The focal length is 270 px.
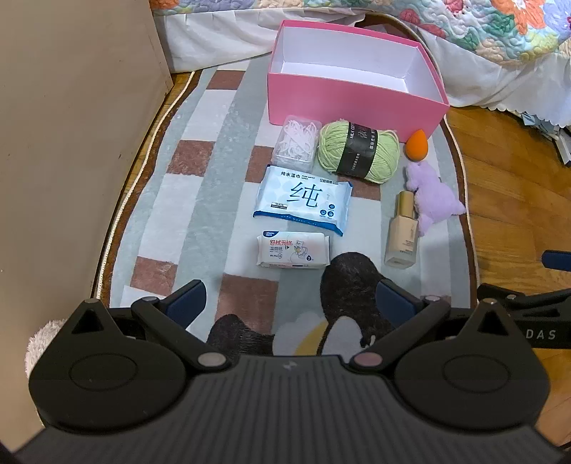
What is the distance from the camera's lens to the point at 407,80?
480 mm

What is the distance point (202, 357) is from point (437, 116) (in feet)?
1.42

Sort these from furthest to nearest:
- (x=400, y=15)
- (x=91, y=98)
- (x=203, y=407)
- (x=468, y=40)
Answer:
(x=400, y=15), (x=468, y=40), (x=91, y=98), (x=203, y=407)

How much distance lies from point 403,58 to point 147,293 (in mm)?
623

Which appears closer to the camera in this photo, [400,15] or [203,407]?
[203,407]

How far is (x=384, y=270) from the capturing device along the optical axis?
0.34m

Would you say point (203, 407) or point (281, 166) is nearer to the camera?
point (203, 407)

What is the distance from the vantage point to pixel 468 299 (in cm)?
32.4

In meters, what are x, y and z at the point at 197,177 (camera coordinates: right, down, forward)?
(-0.136, -0.067, 0.381)

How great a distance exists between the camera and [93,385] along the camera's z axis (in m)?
0.04

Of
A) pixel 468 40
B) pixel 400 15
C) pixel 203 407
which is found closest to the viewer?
pixel 203 407

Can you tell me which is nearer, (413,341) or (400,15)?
(413,341)

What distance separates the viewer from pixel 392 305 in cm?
11.4

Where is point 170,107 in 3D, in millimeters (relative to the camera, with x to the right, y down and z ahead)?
(-226, -218, 441)

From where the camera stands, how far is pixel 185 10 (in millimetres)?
370

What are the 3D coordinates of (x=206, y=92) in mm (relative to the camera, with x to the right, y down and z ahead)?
(-158, -250, 457)

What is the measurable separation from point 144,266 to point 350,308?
0.28 metres

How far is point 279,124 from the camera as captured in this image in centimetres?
42.2

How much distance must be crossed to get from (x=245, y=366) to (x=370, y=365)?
3.1cm

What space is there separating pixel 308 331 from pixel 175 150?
0.34 meters

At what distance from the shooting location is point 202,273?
12.86 inches

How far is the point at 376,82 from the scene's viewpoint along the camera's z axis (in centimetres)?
48.1

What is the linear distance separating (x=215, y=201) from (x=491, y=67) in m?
0.60
